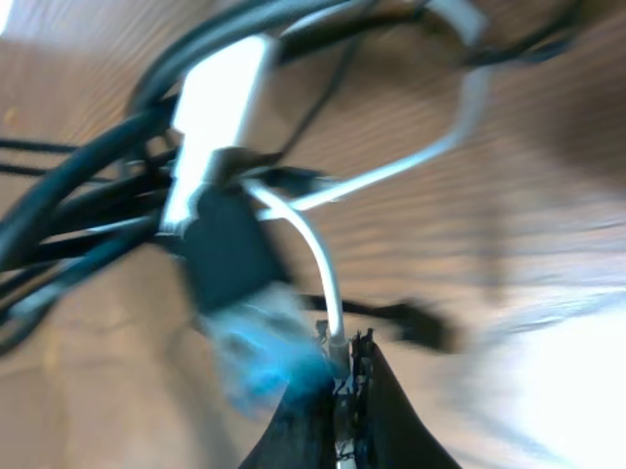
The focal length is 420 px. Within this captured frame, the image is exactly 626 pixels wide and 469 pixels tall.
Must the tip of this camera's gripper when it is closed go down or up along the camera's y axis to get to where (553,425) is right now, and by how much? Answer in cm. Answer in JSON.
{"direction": "down", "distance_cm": 4.0}

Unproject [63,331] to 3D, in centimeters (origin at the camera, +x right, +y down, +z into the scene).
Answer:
(-39.5, 15.4, 68.0)

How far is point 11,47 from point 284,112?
0.731m

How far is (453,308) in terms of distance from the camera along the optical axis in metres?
0.186

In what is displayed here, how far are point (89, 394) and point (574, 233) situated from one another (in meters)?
0.667

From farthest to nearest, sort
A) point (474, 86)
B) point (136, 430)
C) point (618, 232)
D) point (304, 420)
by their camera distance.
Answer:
point (136, 430), point (474, 86), point (618, 232), point (304, 420)

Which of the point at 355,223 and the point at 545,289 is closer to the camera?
the point at 545,289

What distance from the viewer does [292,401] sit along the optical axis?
74 mm

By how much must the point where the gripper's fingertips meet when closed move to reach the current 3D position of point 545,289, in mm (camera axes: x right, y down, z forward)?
(86, -13, 63)

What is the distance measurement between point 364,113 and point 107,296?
0.427 meters

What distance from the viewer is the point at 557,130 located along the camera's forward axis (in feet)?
0.488

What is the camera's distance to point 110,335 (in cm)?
52.4

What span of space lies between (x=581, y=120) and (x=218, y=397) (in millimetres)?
318

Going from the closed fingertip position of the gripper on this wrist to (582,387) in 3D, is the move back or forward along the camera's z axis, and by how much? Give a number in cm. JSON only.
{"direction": "forward", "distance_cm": 5.7}

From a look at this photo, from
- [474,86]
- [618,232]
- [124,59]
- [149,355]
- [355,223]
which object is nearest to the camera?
[618,232]

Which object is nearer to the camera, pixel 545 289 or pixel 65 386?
pixel 545 289

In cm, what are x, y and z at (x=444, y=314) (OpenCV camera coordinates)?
(5.9, 3.6, 19.0)

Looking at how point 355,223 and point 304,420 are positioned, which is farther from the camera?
point 355,223

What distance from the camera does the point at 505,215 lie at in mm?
166

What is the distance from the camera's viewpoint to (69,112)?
54.2 cm

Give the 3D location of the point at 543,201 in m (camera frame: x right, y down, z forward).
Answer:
(0.086, -0.012, 0.155)

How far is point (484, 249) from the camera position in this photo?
17.3 cm

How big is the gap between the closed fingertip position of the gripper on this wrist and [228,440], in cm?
29.0

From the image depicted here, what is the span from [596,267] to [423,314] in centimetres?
7.6

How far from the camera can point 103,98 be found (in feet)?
1.488

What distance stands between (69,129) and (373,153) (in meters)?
0.491

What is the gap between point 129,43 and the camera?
15.53 inches
